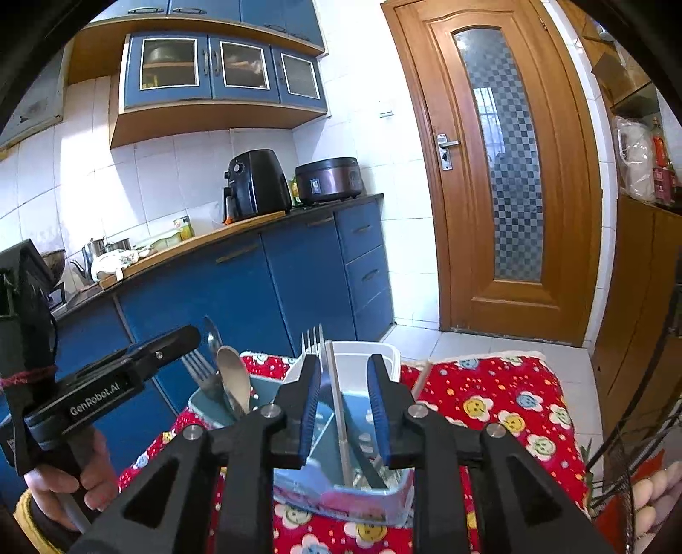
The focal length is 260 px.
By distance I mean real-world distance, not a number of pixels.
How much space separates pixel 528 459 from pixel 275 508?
25.6 centimetres

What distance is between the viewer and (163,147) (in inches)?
32.27

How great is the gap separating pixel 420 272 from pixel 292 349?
2.720 ft

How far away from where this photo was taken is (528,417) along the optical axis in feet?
0.774

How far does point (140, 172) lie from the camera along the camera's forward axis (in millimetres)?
764

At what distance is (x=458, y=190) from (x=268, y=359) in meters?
1.100

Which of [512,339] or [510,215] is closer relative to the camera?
[510,215]

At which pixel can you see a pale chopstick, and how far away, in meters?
(339,409), 0.185 meters

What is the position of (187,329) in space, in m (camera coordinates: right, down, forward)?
(-0.111, 0.024, 0.164)

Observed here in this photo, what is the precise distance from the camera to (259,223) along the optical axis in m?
0.729

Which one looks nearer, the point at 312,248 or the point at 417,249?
the point at 312,248

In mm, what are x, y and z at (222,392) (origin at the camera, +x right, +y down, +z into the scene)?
(-120, 97, 231)

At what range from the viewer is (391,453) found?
0.064 m

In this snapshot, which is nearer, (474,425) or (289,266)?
(474,425)

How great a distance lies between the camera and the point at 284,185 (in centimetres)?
101.3

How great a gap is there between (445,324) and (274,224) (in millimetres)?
1087

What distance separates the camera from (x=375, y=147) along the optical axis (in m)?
1.201

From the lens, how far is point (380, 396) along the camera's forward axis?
91 millimetres
